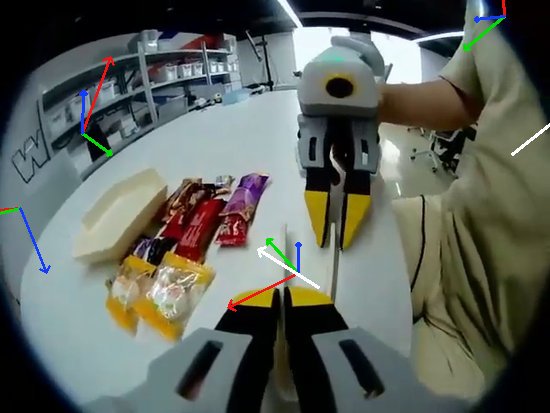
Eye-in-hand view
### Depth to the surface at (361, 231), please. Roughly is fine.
16 cm.

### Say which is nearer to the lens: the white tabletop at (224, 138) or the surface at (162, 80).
The white tabletop at (224, 138).

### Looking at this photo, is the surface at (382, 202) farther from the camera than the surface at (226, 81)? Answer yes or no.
No.

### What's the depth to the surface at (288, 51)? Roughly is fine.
370 cm.

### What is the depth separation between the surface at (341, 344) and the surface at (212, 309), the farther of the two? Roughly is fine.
7 cm.

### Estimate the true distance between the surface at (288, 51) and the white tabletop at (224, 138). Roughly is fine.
534 cm.

